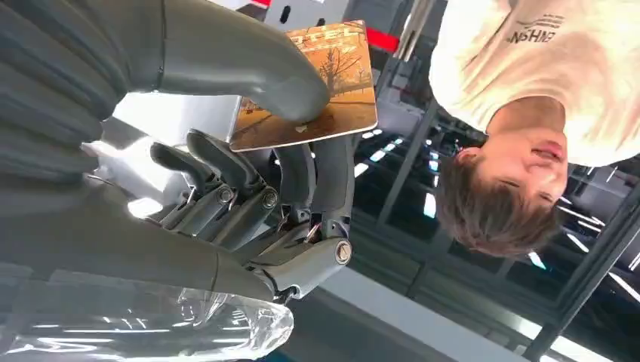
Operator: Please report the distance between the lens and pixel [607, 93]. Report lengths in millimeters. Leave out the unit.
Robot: 553
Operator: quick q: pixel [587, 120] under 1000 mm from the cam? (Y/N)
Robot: Y
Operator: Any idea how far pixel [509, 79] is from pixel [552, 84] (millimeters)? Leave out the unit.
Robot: 67
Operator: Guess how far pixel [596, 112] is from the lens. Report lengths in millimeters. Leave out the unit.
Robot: 564
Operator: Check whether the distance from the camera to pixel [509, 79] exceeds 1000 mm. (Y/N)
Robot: N
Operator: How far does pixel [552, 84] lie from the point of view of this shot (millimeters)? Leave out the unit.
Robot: 561
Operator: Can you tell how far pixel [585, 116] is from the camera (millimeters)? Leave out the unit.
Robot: 567
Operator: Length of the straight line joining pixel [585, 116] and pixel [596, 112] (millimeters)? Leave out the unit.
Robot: 18
